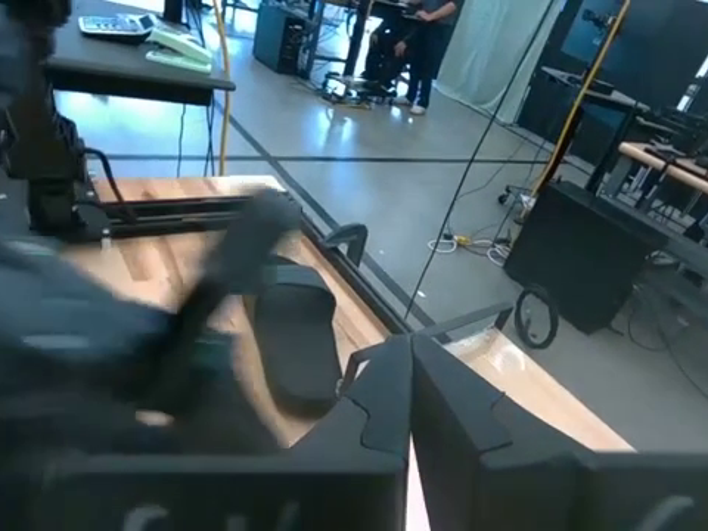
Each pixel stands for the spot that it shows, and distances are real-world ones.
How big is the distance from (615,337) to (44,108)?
265.6 cm

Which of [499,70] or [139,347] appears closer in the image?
[139,347]

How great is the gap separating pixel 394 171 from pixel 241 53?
2781 millimetres

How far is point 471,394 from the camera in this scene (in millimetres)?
74

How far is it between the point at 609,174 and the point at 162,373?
308.5 centimetres

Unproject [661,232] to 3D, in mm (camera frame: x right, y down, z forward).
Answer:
(1510, -163, 2286)

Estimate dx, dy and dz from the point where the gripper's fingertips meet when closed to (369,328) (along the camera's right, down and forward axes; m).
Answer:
(0.009, 0.069, 0.566)

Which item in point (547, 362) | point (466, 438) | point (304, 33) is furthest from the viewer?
point (304, 33)

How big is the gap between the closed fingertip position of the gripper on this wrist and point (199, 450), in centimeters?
8.8

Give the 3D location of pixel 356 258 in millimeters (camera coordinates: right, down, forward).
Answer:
(5, -12, 856)

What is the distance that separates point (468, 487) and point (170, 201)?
0.793 meters

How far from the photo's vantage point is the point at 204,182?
2.896 feet

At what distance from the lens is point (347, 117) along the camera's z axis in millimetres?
4434

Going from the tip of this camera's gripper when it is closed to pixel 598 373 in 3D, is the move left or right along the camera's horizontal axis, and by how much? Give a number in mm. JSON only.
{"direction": "right", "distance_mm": 1123}

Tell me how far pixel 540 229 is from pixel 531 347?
678 mm

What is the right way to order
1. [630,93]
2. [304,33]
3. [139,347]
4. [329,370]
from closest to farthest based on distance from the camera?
[139,347]
[329,370]
[630,93]
[304,33]

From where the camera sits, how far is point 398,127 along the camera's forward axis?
14.921 feet

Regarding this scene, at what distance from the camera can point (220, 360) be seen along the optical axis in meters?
0.169

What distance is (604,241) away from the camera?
89.16 inches

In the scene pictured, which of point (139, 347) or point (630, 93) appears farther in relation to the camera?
point (630, 93)

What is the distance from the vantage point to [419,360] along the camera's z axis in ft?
0.294

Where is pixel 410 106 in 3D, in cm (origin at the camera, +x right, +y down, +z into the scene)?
(61.7, -171.3, 515.4)

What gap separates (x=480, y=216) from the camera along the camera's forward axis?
10.858 ft

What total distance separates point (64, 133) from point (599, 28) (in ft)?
10.002

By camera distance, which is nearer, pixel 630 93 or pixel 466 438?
pixel 466 438

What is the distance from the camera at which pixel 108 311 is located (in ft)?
0.495

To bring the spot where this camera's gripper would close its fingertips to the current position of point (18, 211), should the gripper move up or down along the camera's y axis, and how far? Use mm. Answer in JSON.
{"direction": "up", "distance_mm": 91}
